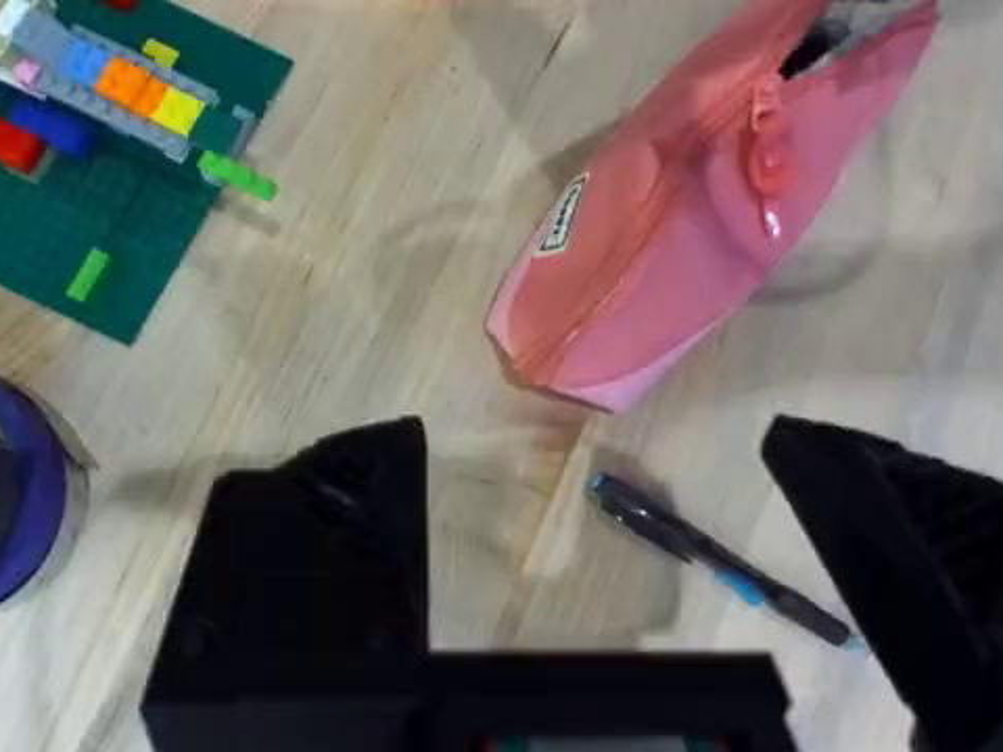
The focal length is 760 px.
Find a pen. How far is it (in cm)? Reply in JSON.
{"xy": [646, 519], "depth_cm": 33.8}
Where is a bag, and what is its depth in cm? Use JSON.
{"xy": [669, 230], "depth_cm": 29.0}
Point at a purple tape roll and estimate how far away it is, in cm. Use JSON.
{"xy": [1, 410], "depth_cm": 28.4}
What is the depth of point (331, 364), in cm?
34.9
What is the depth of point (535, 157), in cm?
37.6
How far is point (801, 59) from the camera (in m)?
0.300
